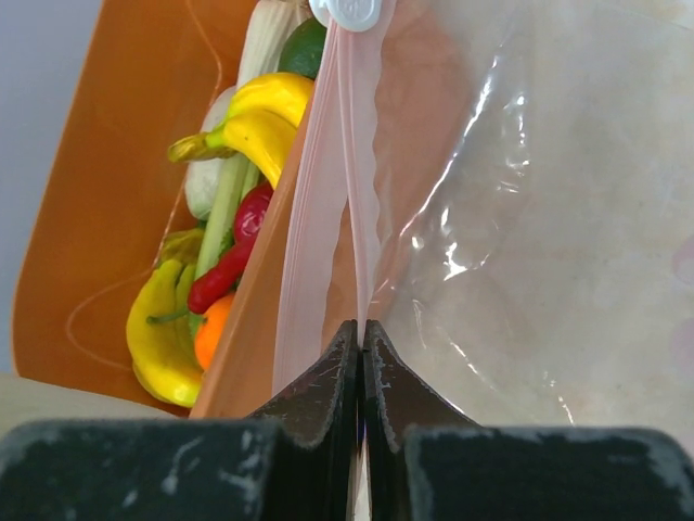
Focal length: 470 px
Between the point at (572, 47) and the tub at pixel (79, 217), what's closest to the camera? point at (572, 47)
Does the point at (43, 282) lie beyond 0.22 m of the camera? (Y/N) Y
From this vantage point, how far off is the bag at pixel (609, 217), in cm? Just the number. 27.7
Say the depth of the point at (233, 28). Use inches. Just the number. 17.3
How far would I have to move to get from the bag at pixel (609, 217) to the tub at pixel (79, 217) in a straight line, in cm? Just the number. 43.5
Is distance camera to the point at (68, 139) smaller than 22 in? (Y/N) Y
